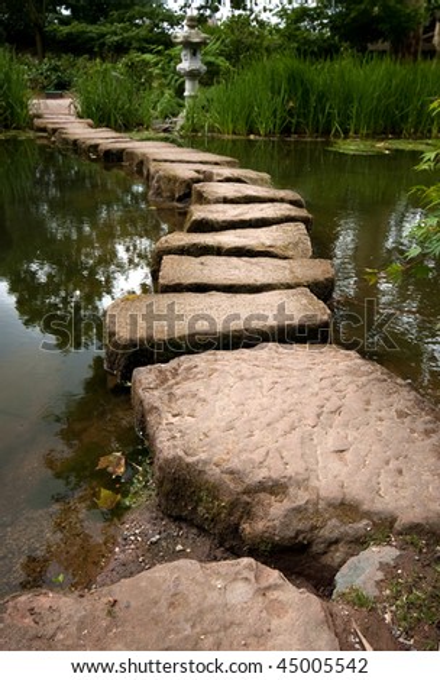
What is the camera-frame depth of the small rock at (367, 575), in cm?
107.3
